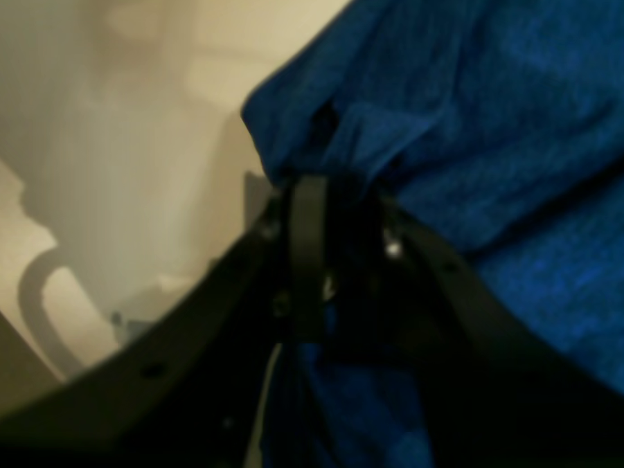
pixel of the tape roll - tape roll not found
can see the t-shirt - yes
